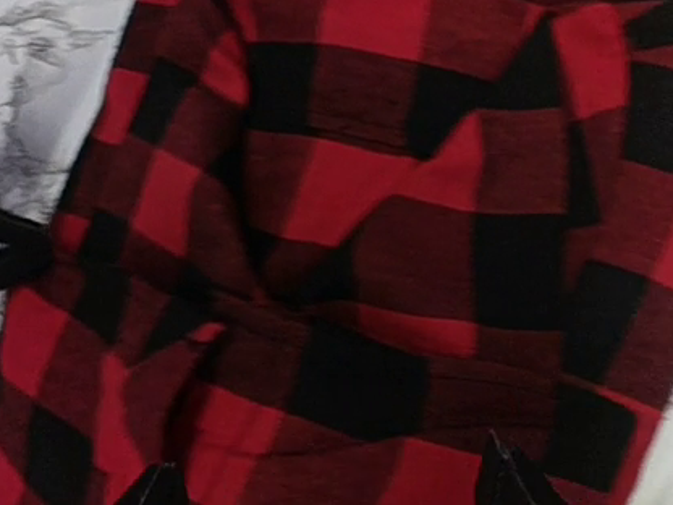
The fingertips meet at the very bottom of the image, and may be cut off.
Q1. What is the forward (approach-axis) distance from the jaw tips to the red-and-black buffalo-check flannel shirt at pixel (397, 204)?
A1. Approx. 10.2 centimetres.

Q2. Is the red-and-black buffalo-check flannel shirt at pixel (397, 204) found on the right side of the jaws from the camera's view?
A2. Yep

